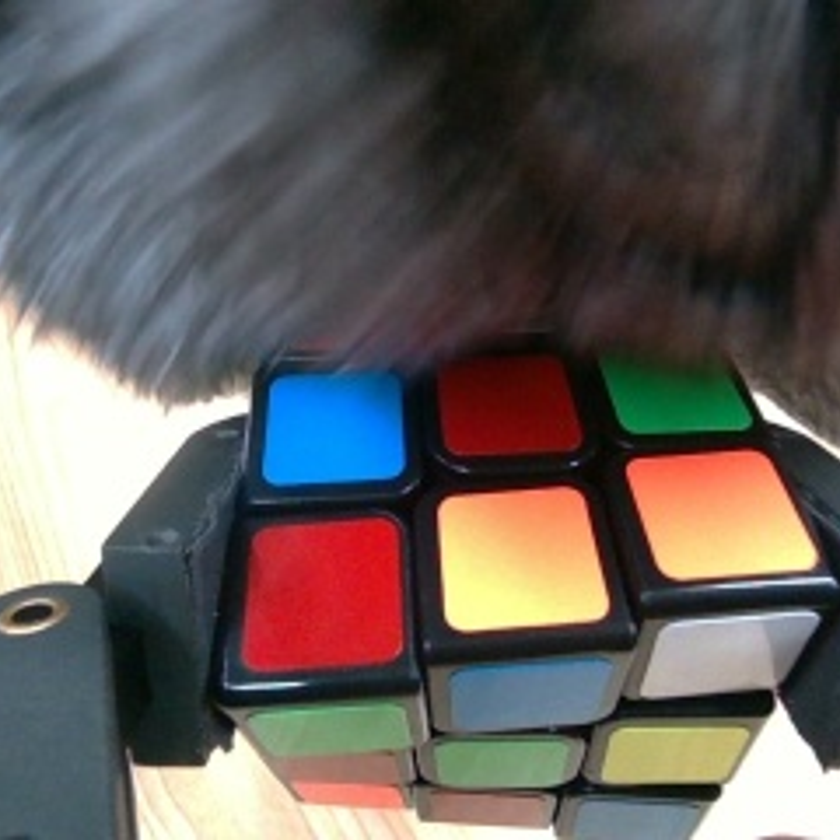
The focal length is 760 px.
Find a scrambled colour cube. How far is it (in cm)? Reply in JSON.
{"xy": [512, 561], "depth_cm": 7.4}
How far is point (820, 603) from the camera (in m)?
0.070
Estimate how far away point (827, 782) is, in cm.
17.6
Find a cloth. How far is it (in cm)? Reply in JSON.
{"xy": [477, 173], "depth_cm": 8.1}
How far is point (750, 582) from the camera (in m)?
0.070
